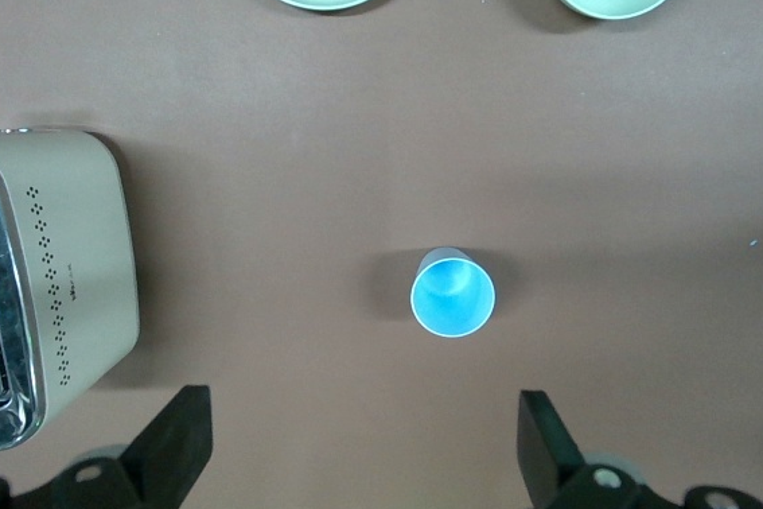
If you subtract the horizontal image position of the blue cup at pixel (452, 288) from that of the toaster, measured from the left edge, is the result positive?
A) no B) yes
A
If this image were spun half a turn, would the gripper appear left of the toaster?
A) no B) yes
B
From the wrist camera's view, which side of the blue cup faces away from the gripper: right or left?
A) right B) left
A
